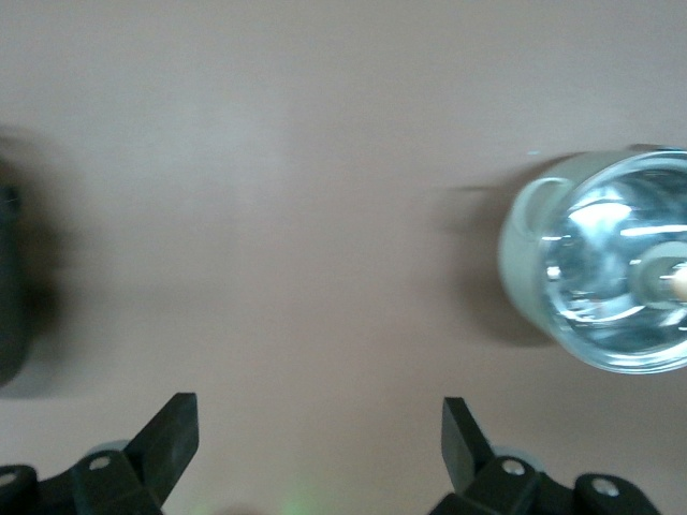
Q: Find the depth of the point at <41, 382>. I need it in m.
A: 0.648 m
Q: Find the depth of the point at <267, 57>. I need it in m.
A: 0.537 m
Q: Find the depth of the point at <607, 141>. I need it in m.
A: 0.539 m
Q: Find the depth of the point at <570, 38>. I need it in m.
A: 0.518 m
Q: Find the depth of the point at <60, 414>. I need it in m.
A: 0.659 m
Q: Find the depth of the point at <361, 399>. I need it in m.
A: 0.630 m
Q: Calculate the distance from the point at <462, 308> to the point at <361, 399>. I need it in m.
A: 0.205 m
